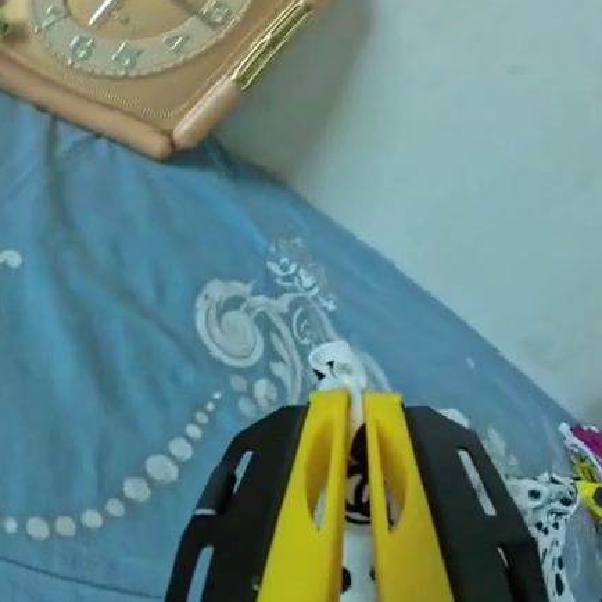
<question>Range to the point at x=228, y=101, in cm?</question>
<answer>about 44.3 centimetres</answer>
<question>Compare the point at x=450, y=64 with the point at x=117, y=100: which one is closer to the camera?</question>
<answer>the point at x=117, y=100</answer>
<question>What is the distance between the camera and the point at x=334, y=225, in cm?</question>
<answer>about 67.4 centimetres</answer>
<question>Given the point at x=473, y=389 and the point at x=225, y=239, return the one farther from the camera.</question>
<answer>the point at x=473, y=389</answer>
<question>What is the distance between the camera and the point at x=121, y=382, in cm?</question>
<answer>about 25.3 centimetres</answer>
<question>In three-dimensional space, how far apart are the point at x=450, y=64 and the point at x=228, y=101, in cm?</question>
<answer>about 33.1 centimetres</answer>
<question>In the actual world, the point at x=334, y=225 is how far from the point at x=117, y=100, in cm?</question>
<answer>about 38.9 centimetres</answer>
<question>Length of the straight line joining the point at x=473, y=389 and the point at x=121, y=382, in cm?</question>
<answer>about 57.8 centimetres</answer>
